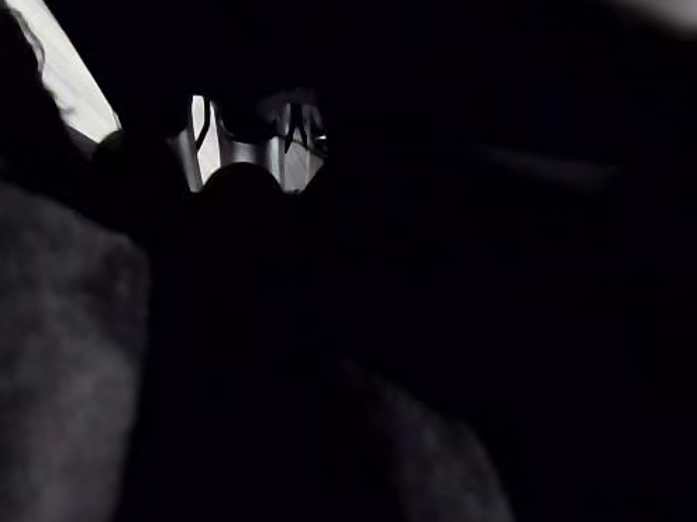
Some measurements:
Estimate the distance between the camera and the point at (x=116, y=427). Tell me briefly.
Roughly 51 mm from the viewpoint.

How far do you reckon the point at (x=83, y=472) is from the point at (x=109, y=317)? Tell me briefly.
Straight line: 21 mm.

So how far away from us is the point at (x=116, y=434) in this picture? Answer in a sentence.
That's 50 mm.

